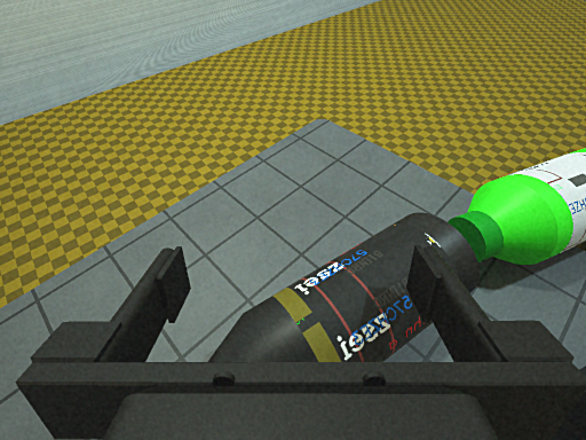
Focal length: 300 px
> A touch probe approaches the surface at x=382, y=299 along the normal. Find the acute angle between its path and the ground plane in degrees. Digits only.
68
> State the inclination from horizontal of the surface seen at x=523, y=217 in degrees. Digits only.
40
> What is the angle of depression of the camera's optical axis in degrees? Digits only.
51
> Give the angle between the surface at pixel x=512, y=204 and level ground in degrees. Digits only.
34
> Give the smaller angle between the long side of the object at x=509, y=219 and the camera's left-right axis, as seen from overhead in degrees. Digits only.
22
